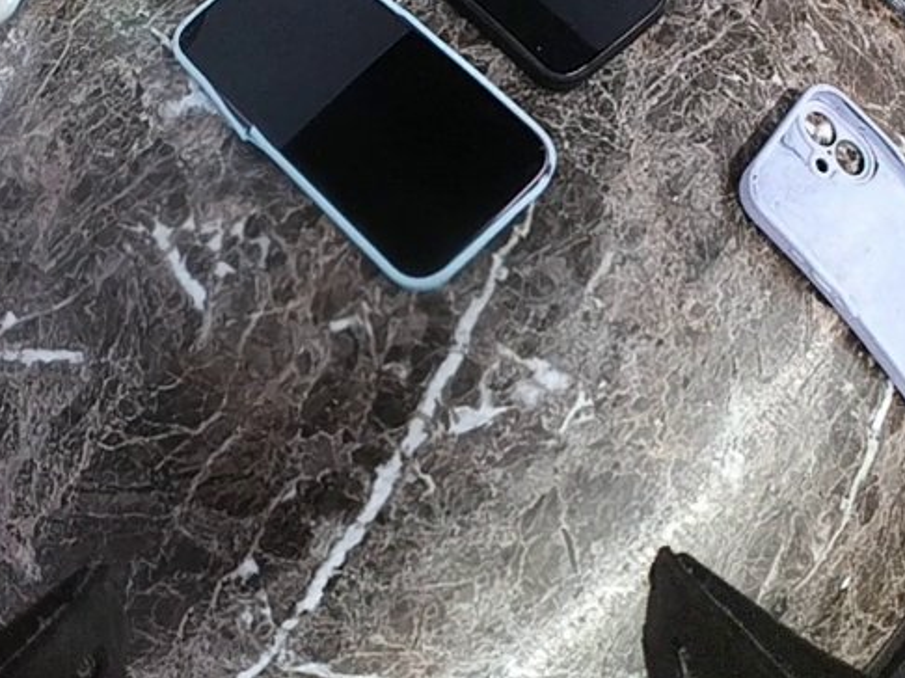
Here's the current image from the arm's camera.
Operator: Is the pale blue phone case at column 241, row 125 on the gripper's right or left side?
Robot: left
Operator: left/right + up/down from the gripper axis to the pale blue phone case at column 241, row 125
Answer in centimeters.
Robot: 5.2 cm to the left, 4.1 cm up
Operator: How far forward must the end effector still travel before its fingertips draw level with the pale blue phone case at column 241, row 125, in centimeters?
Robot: about 16.9 cm
